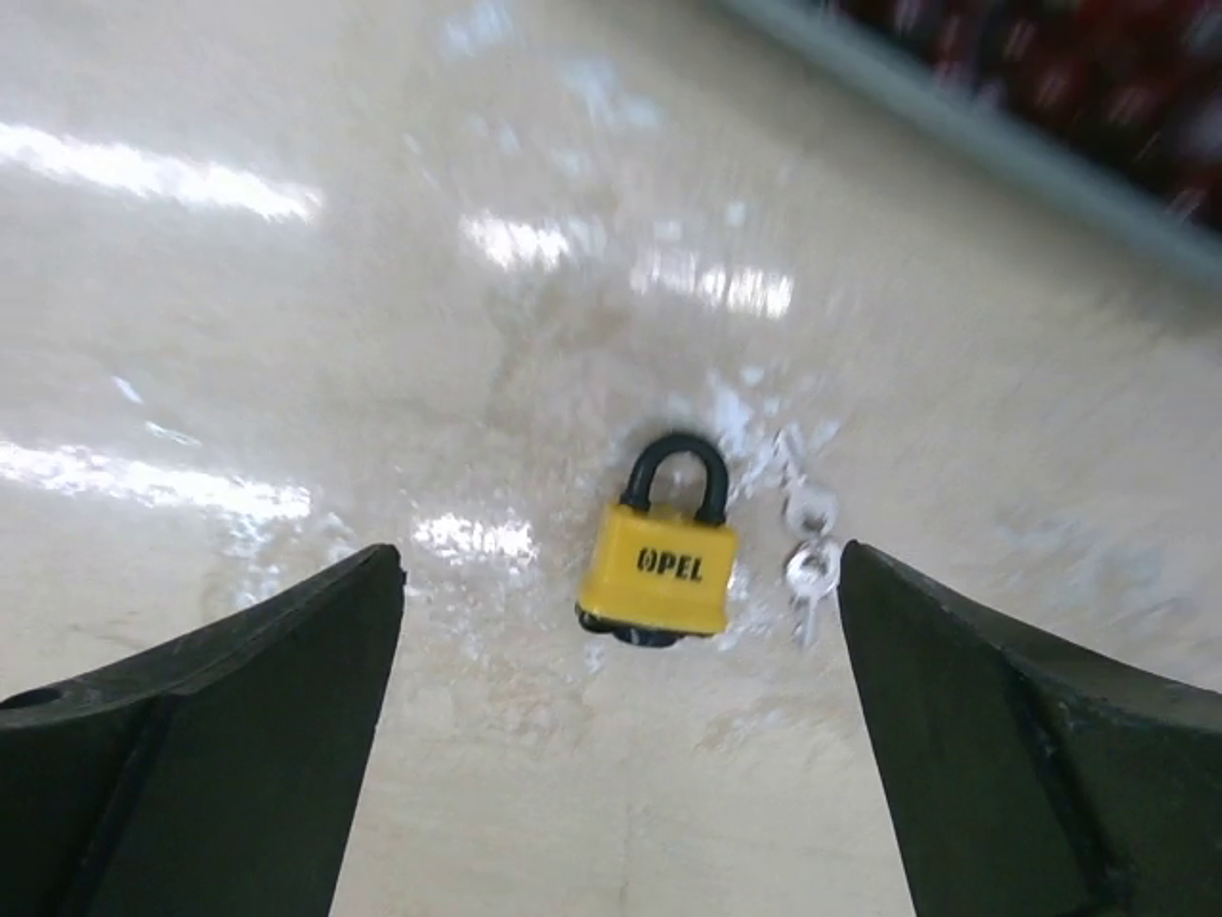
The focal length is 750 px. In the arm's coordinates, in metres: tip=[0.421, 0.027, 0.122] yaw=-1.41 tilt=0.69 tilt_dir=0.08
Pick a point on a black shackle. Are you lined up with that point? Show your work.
Black shackle: pixel (673, 444)
Spot straight below the gripper: (602, 462)
Offset right in the image ≈ 0.023 m
Offset up in the image ≈ 0.008 m
Image right, in the arm's axes = (cos(yaw), sin(yaw)) = (cos(-1.41), sin(-1.41)) = (0.160, -0.987)
Image up, in the arm's axes = (-sin(yaw), cos(yaw)) = (0.987, 0.160)
Move = offset right · image right + offset up · image up = 0.023 · (0.160, -0.987) + 0.008 · (0.987, 0.160) = (0.012, -0.021) m
Target = tip + move = (0.421, 0.027) + (0.012, -0.021) = (0.433, 0.006) m
Length of the move = √(0.012² + (-0.021)²) = 0.024 m
Lined up (within 0.02 m)? 0.024 ≥ 0.02, so no
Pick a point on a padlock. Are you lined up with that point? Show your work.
Padlock: pixel (655, 583)
Spot straight below the gripper: (602, 462)
Offset right in the image ≈ 0.016 m
Offset up in the image ≈ -0.034 m
Image right, in the arm's axes = (cos(yaw), sin(yaw)) = (cos(-1.41), sin(-1.41)) = (0.160, -0.987)
Image up, in the arm's axes = (-sin(yaw), cos(yaw)) = (0.987, 0.160)
Move = offset right · image right + offset up · image up = 0.016 · (0.160, -0.987) + (-0.034) · (0.987, 0.160) = (-0.031, -0.021) m
Target = tip + move = (0.421, 0.027) + (-0.031, -0.021) = (0.390, 0.006) m
Length of the move = √((-0.031)² + (-0.021)²) = 0.037 m
Lined up (within 0.02 m)? 0.037 ≥ 0.02, so no
